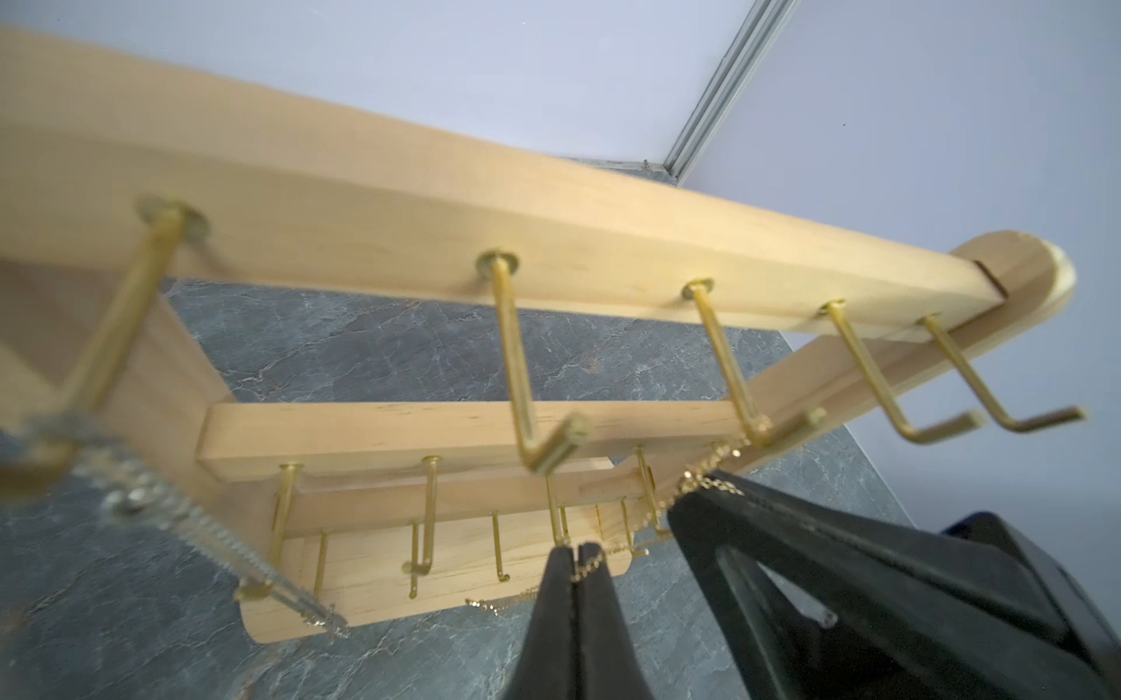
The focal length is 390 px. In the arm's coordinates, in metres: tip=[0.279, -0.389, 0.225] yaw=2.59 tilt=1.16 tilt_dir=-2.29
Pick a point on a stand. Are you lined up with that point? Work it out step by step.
Stand: pixel (546, 241)
Going straight down, the gripper lands at: (447, 630)
Error right in the image ≈ -0.026 m (measured in the arm's xy plane; from this camera angle, the point appears right of the landing spot)
Error up in the image ≈ 0.033 m
Image right, in the arm's axes = (cos(yaw), sin(yaw)) = (cos(2.59), sin(2.59)) = (-0.852, 0.524)
Image up, in the arm's axes = (-sin(yaw), cos(yaw)) = (-0.524, -0.852)
Move = error right · image right + error up · image up = -0.026 · (-0.852, 0.524) + 0.033 · (-0.524, -0.852) = (0.005, -0.042) m
Goal = tip + move = (0.279, -0.389) + (0.005, -0.042) = (0.284, -0.431) m
Distance to move = √(0.005² + (-0.042)²) = 0.042 m
Lined up (within 0.02 m)? 0.042 ≥ 0.02, so no
